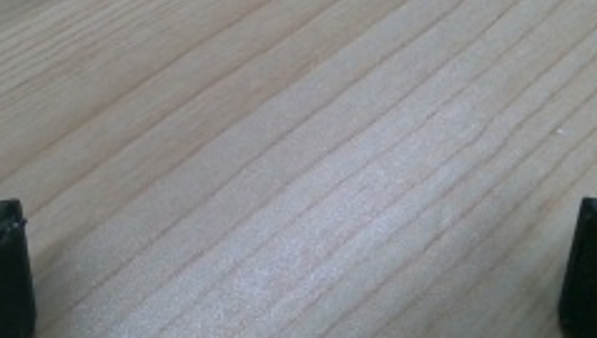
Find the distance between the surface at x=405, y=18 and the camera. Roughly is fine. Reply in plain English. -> The surface at x=405, y=18 lies at roughly 13 cm from the camera.
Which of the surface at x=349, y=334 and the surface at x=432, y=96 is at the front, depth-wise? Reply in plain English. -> Comparing the surface at x=349, y=334 with the surface at x=432, y=96, the nearer to the camera is the surface at x=349, y=334.
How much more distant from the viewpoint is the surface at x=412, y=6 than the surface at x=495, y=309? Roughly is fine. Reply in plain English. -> From the viewpoint, the surface at x=412, y=6 is farther than the surface at x=495, y=309 by approximately 3 cm.
